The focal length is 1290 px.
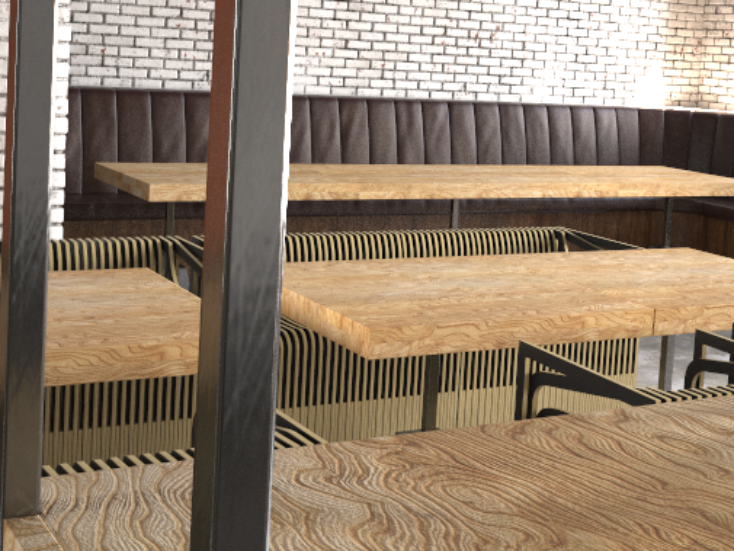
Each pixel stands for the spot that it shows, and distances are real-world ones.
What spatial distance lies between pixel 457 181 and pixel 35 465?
622cm

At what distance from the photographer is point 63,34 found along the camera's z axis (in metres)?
4.86

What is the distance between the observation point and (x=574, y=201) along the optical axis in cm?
922

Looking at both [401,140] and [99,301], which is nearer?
[99,301]

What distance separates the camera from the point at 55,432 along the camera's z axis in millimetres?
4457

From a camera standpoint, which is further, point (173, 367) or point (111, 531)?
point (173, 367)

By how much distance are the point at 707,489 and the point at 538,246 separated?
437 centimetres

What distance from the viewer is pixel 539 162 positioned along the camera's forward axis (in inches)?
377

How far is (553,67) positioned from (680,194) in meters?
2.37

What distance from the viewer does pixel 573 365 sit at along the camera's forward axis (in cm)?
341

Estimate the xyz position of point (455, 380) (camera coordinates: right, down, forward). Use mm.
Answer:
(353, 411, 5148)

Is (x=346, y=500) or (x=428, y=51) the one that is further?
(x=428, y=51)

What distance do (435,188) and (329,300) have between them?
3.45 meters

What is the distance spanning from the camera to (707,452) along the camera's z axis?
1.65 m

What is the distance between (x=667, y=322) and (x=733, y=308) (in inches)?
10.9

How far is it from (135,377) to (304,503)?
6.32ft

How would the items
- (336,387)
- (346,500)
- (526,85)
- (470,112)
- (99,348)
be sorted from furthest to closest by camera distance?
(526,85)
(470,112)
(336,387)
(99,348)
(346,500)

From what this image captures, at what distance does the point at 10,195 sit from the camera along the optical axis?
4.25ft

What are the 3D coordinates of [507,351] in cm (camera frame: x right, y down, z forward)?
(57, 30, 524)

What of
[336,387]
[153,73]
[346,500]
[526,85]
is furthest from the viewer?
[526,85]

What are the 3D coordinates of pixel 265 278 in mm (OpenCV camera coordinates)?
(-61, 1, 798)

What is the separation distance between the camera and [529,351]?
142 inches

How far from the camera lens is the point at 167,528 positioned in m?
1.34
